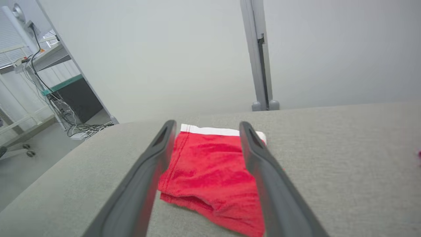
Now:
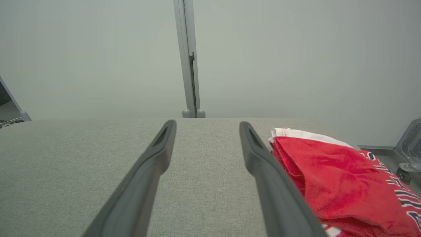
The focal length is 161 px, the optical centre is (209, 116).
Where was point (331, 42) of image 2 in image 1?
out of view
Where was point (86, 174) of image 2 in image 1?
hidden
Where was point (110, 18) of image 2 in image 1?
[174, 18]
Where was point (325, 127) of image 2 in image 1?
out of view
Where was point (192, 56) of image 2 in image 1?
[261, 39]
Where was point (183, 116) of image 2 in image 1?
[253, 109]
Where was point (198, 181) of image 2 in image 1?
[316, 196]
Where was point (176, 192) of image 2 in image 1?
hidden
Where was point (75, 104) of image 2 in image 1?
[151, 107]
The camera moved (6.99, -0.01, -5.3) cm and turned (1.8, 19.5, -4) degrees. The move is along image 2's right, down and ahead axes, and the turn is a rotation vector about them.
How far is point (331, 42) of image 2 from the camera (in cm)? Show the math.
Match in image 1: out of view, so can't triangulate
Depth by eye ≈ 57.0 cm
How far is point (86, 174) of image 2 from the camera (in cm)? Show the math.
Match in image 1: hidden, so can't triangulate
Depth by eye ≈ 28.8 cm
